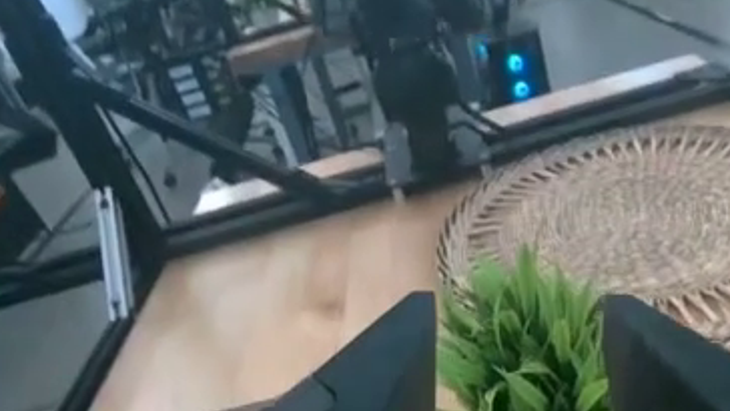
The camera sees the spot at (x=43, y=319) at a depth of 284 cm.
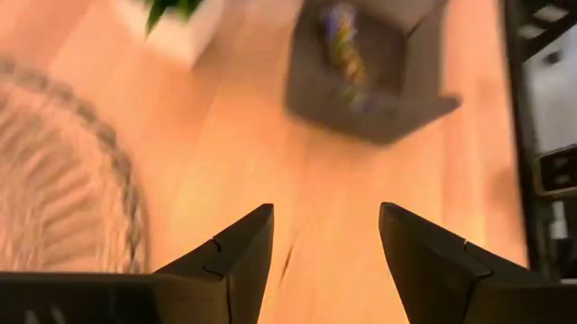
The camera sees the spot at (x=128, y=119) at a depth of 25 cm.
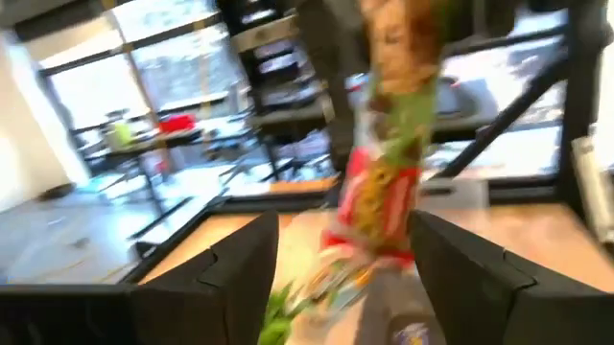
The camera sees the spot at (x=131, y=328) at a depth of 4 cm.
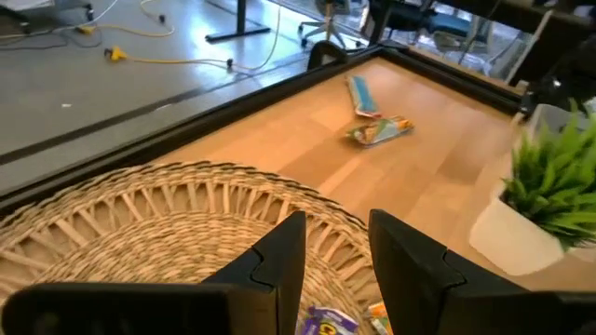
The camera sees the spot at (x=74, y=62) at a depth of 208 cm.
